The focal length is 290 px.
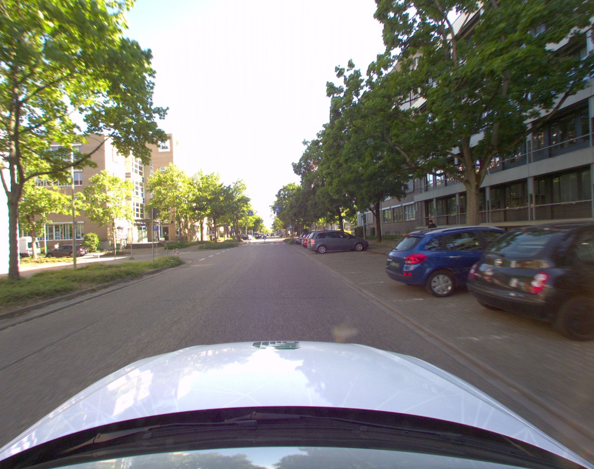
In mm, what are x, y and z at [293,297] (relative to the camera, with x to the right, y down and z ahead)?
(-116, 1514, 6945)

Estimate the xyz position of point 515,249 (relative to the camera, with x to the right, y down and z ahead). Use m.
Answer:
(3.48, 0.24, 4.95)

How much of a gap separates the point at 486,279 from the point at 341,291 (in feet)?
11.3

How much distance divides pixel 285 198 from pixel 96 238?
37.0m

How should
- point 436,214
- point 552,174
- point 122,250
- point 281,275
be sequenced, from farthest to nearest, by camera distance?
1. point 122,250
2. point 436,214
3. point 552,174
4. point 281,275

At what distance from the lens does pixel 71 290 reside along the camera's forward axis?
781 centimetres

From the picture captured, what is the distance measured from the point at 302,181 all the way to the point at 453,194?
1644 centimetres

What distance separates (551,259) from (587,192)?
19.9m

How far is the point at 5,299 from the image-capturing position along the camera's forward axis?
6288 millimetres

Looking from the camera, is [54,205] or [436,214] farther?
[436,214]

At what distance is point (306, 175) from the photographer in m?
35.3

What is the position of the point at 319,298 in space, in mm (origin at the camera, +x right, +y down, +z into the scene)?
(495, 1501, 6906)

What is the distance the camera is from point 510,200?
2423 centimetres

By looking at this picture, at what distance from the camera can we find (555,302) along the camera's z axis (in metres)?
4.09

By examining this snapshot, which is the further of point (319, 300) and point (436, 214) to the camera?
point (436, 214)

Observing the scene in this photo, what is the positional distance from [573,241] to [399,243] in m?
3.29

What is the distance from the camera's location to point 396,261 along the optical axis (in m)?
6.98

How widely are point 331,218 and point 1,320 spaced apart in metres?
39.2

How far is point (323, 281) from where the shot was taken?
9.26m

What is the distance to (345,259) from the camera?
52.5 feet

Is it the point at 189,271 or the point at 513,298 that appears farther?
the point at 189,271

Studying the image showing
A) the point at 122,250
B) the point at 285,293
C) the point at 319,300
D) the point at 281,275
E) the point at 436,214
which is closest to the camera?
the point at 319,300

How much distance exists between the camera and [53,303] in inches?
264
